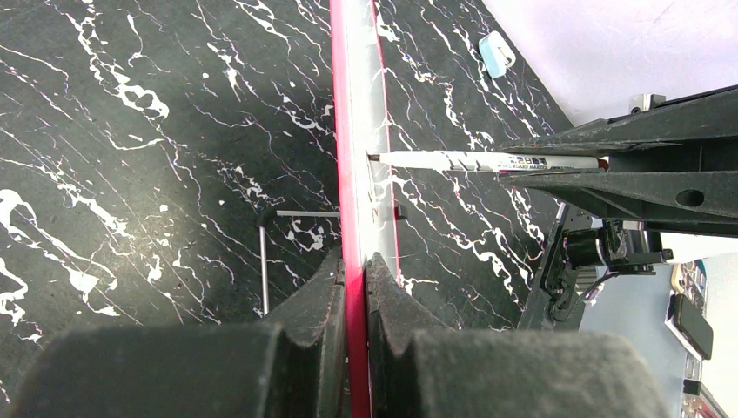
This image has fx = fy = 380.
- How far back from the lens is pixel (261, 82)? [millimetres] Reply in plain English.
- Seen from the camera, pixel (261, 82) lies at a depth of 392 mm.
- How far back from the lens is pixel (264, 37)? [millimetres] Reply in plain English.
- Seen from the camera, pixel (264, 37) lies at a depth of 403 mm.
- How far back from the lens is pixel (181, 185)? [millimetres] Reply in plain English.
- Seen from the camera, pixel (181, 185) lies at a depth of 333 mm.
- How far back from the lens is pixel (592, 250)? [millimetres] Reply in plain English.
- Seen from the camera, pixel (592, 250) lies at a depth of 587 mm.
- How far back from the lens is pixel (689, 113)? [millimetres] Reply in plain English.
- Seen from the camera, pixel (689, 113) lies at a depth of 167 mm.
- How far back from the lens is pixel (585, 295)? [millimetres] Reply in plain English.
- Seen from the camera, pixel (585, 295) lies at a depth of 622 mm.
